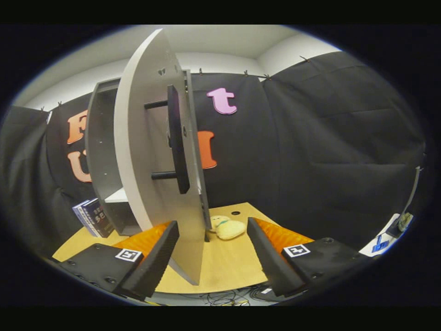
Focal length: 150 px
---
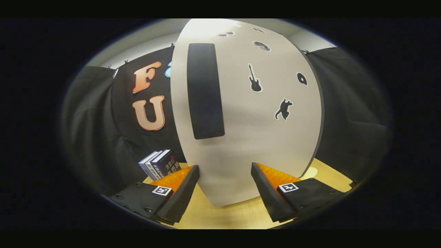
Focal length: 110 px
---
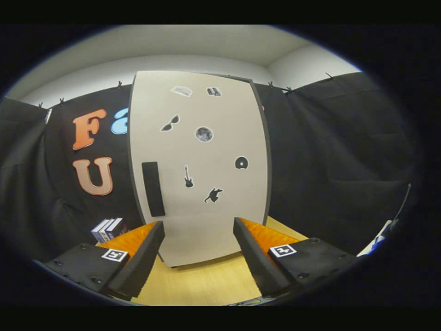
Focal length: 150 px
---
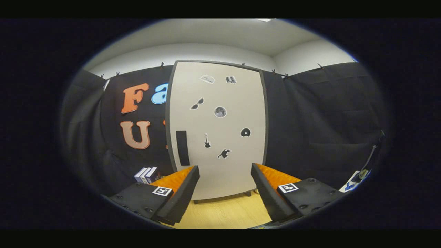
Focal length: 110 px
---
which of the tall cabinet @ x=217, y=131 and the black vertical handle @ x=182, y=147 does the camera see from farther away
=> Between the tall cabinet @ x=217, y=131 and the black vertical handle @ x=182, y=147, the greater distance from the camera belongs to the tall cabinet.
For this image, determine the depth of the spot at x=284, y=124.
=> The distance from the camera to the spot at x=284, y=124 is 114.5 centimetres.
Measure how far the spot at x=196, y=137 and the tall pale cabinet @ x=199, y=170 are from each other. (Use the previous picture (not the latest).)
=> The spot at x=196, y=137 and the tall pale cabinet @ x=199, y=170 sit about 9.0 centimetres from each other.
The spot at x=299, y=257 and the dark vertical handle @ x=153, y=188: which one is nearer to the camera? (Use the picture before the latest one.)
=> Looking at the spot at x=299, y=257 and the dark vertical handle @ x=153, y=188, what sits nearer the lens is the spot at x=299, y=257.
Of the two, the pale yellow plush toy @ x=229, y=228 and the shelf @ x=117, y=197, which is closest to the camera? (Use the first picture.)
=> Weighing the pale yellow plush toy @ x=229, y=228 against the shelf @ x=117, y=197 for camera distance, the nearer is the shelf.
